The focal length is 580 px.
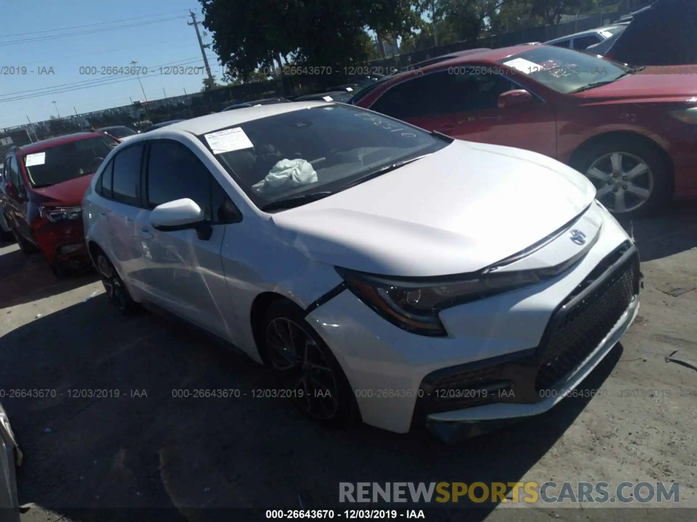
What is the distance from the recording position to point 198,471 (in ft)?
10.1

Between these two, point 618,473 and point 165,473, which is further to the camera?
point 165,473

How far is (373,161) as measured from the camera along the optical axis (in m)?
3.66

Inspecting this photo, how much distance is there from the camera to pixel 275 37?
99.0 ft

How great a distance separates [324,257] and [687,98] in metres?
3.73

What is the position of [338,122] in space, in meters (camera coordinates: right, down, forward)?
(-0.07, -0.98, 4.10)

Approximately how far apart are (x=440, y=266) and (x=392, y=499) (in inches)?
43.0

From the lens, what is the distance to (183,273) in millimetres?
3777

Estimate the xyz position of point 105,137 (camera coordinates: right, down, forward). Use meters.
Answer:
(-3.69, -1.87, 8.78)

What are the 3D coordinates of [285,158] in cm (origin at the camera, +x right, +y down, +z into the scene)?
(-39, -63, 357)

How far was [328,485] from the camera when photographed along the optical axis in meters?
2.78

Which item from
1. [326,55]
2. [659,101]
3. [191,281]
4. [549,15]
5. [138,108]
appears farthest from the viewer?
[549,15]

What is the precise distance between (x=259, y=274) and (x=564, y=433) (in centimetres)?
169

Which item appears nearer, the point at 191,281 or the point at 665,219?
the point at 191,281

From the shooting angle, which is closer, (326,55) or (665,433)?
(665,433)

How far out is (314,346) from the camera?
2887 millimetres

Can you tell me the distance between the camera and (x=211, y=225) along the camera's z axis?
11.1 feet

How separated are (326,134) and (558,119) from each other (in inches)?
100

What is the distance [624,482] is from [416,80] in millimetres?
4936

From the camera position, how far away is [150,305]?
4637 millimetres

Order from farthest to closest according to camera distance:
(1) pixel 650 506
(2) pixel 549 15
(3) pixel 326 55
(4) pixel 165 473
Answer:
(2) pixel 549 15
(3) pixel 326 55
(4) pixel 165 473
(1) pixel 650 506

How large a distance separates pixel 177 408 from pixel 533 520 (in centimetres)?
232

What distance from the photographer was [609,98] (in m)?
5.07
